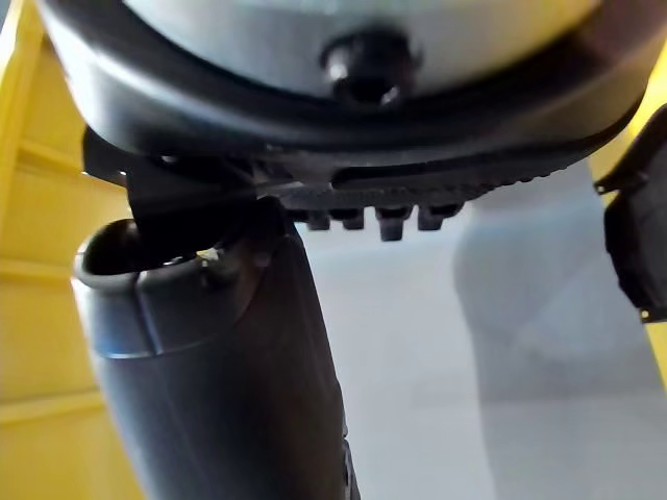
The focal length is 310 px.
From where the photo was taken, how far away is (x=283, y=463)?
6.0cm

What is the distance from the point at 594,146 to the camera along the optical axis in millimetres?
65

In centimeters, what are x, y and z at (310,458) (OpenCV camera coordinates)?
(-0.6, 4.1, 6.4)

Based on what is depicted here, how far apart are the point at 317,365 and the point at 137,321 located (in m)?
0.034

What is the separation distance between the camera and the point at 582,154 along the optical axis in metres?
0.068

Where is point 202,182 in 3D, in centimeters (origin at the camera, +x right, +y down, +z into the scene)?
(-2.6, -1.4, 6.1)

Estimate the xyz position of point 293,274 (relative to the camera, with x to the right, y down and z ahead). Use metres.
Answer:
(-0.009, 0.004, 0.061)

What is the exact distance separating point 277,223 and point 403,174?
0.030 meters

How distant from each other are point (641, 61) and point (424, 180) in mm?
40

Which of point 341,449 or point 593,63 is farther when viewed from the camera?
point 341,449

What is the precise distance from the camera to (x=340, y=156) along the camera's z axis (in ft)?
0.189

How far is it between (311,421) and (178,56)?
0.222 ft

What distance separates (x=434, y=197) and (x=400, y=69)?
1.57 inches

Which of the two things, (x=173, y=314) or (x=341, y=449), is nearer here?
(x=173, y=314)

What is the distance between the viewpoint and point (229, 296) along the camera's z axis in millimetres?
51

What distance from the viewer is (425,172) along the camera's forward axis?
6.8 cm

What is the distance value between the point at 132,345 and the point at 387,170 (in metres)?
0.058

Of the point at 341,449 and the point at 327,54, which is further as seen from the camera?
the point at 341,449

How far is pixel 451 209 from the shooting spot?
10.7 centimetres

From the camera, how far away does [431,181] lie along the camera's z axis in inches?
2.88

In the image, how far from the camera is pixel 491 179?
0.235 feet
